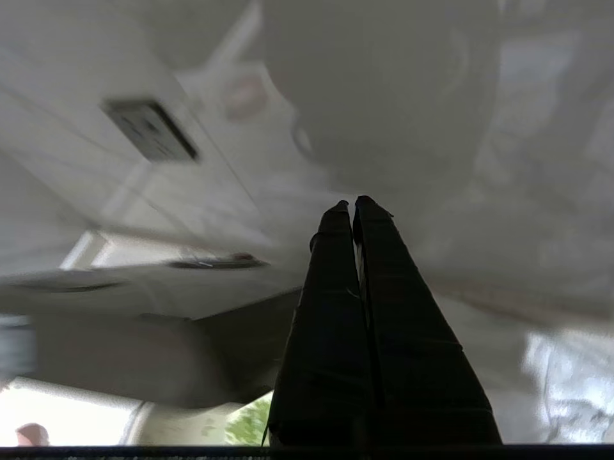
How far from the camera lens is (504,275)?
441mm

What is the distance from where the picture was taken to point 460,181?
1.125 feet

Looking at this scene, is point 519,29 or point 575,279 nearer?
point 519,29

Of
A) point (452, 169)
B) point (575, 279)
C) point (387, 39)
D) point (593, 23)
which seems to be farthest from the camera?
point (575, 279)

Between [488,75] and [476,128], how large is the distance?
0.04 m

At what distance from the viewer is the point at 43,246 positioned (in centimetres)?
81.2

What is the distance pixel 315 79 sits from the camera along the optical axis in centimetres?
31.4

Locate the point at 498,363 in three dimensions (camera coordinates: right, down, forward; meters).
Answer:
(0.219, 0.153, 0.460)

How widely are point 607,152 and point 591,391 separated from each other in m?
0.28

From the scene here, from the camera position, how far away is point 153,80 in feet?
1.29

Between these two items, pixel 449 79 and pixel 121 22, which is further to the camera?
pixel 121 22

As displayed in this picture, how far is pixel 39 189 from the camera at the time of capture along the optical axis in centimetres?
79.2

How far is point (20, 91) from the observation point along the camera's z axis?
51.8 centimetres

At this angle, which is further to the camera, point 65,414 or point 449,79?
point 65,414

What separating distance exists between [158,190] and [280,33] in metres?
0.37

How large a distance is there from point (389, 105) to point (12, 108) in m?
0.53

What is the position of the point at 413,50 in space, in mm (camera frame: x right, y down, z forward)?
(68, -114, 261)

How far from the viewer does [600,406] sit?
1.328 feet

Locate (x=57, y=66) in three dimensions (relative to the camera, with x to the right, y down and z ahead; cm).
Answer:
(-25.8, -16.9, 43.8)

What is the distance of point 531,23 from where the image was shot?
0.714 ft

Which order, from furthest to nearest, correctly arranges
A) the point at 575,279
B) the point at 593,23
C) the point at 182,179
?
1. the point at 182,179
2. the point at 575,279
3. the point at 593,23

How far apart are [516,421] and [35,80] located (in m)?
0.66

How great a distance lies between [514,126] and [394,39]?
101 mm
